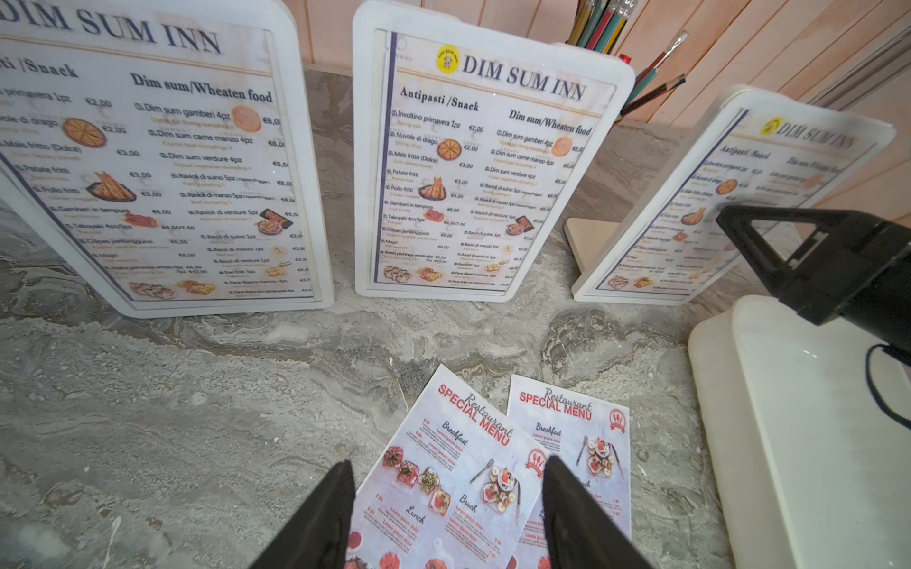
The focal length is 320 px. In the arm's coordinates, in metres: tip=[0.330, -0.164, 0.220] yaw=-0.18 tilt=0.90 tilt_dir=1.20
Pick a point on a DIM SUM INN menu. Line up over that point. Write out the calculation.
DIM SUM INN menu: pixel (474, 172)
Going straight down, the gripper lands at: (393, 449)
Error right in the image ≈ 0.034 m
Error up in the image ≈ 0.171 m
Image right, in the arm's axes = (cos(yaw), sin(yaw)) = (cos(-0.18), sin(-0.18)) = (0.984, -0.179)
Image up, in the arm's axes = (-sin(yaw), cos(yaw)) = (0.179, 0.984)
Move = error right × image right + error up × image up = 0.034 × (0.984, -0.179) + 0.171 × (0.179, 0.984) = (0.064, 0.162) m
Target = tip + move = (0.330, -0.164) + (0.064, 0.162) = (0.394, -0.002) m
Distance to move = √(0.064² + 0.162²) = 0.174 m
Lined up to begin with (within 0.02 m)? 0.174 ≥ 0.02, so no
